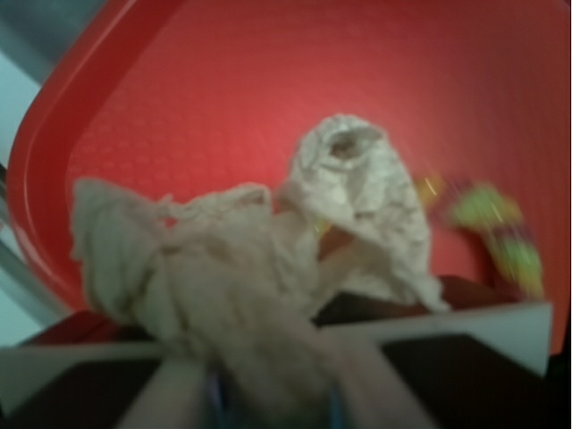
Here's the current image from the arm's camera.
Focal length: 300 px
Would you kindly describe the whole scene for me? A crumpled, off-white piece that looks like paper or a napkin is at the gripper, above a red tray with a raised rim. A shiny, twisted item in yellow, green and purple lies on the tray to the right. The picture is rather blurry, and some grey surfaces show at the left edge.
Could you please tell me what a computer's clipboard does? A clipboard temporarily holds copied or cut content so that it can be pasted elsewhere.
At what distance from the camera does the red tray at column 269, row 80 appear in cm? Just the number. 11.9
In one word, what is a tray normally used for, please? Carrying
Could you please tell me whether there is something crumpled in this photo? Yes, there is something crumpled in the photo.
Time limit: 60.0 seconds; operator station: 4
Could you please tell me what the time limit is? The time limit is 60.0 seconds.
